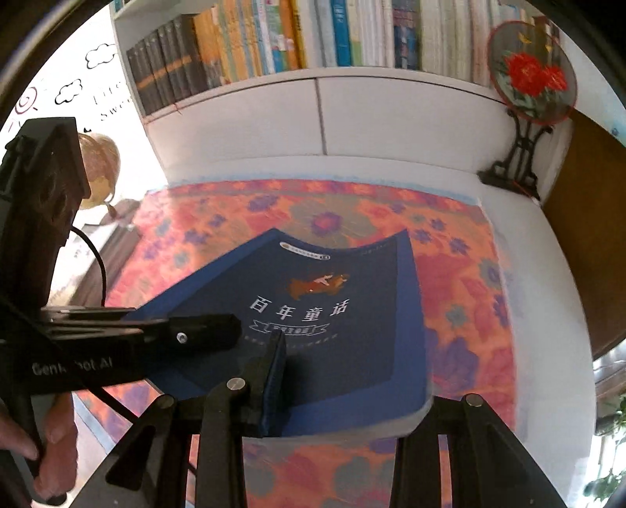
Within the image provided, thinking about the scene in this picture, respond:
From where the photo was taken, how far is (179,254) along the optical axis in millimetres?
298

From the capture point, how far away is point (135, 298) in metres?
0.263

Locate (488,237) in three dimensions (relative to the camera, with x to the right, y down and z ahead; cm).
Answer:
(22.9, -5.3, 25.8)

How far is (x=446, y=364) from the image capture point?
0.178 meters

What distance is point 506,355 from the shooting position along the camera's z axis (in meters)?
0.170

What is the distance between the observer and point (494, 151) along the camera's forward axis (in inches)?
12.68

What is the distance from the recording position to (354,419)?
0.071m

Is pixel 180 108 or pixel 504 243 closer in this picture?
pixel 504 243

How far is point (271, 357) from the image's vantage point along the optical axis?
9.5 cm

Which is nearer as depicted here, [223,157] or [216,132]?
[216,132]

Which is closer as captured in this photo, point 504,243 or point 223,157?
point 504,243

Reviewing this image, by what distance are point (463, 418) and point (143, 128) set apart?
0.791 meters

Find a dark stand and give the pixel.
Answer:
(523, 151)

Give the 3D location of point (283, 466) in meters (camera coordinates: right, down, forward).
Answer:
(-0.026, 0.150, 0.147)

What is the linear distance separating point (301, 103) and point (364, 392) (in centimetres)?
47.3

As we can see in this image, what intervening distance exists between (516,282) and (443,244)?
110 mm

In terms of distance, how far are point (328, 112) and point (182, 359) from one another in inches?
17.81

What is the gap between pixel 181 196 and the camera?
414 mm
